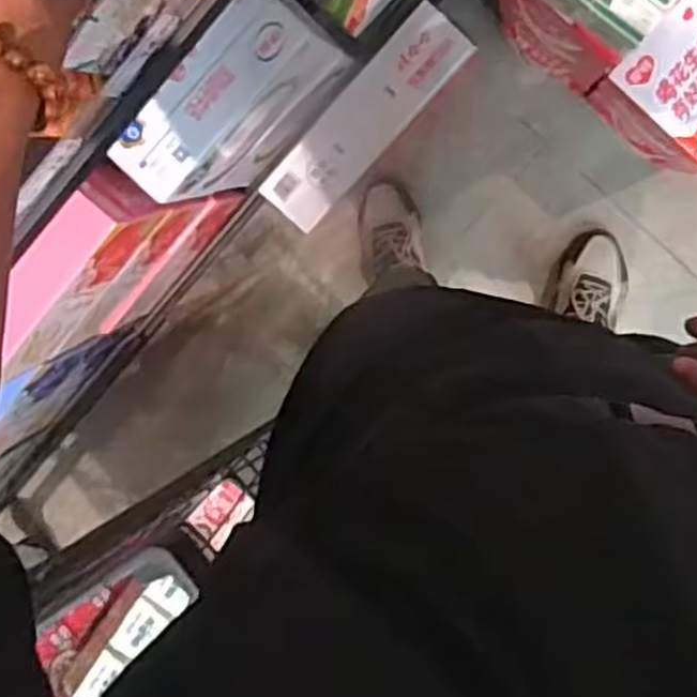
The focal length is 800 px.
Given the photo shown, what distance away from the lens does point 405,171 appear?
129.6cm

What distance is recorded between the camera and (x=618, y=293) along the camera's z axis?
1259 millimetres

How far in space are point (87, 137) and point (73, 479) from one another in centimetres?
97.3

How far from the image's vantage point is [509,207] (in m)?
1.305

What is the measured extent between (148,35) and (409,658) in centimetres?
56.5

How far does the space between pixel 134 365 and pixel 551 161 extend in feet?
2.672

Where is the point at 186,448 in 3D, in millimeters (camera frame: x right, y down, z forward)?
(-293, 167, 1551)

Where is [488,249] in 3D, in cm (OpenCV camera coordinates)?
(23.8, -17.5, 133.1)

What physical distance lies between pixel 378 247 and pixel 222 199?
0.268 meters

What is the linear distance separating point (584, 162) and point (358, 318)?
78.5 centimetres

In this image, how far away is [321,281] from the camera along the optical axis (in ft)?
4.669

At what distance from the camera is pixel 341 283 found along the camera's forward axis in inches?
55.93

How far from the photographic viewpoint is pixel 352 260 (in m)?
1.406

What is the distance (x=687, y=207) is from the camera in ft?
4.172

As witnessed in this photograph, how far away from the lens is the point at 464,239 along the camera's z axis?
1332 millimetres

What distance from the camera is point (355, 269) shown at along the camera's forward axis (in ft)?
4.629

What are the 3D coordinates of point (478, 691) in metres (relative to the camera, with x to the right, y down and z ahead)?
(0.038, 0.095, 0.247)

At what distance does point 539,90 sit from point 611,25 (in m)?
0.486
